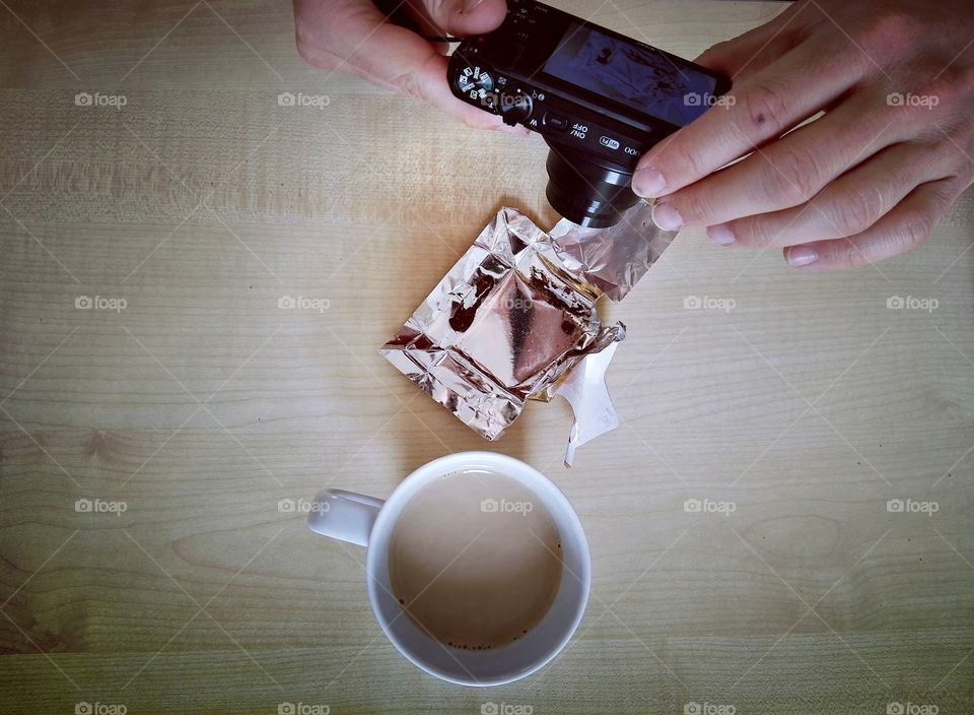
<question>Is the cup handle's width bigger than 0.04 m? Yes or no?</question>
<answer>No.</answer>
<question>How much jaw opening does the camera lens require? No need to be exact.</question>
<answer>The estimated width of the camera lens is 0.04 m.</answer>
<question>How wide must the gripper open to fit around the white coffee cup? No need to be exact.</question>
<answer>Side to side, the width of the white coffee cup is about 0.09 m.</answer>
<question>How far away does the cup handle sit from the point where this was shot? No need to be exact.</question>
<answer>Relative to the camera, the cup handle sits at a depth of 0.30 m.</answer>
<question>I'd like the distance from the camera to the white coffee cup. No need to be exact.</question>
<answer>Seen from the camera, the white coffee cup lies at a depth of 0.29 m.</answer>
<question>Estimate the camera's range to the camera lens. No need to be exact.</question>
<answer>The distance between the lens and the camera lens is 0.30 m.</answer>
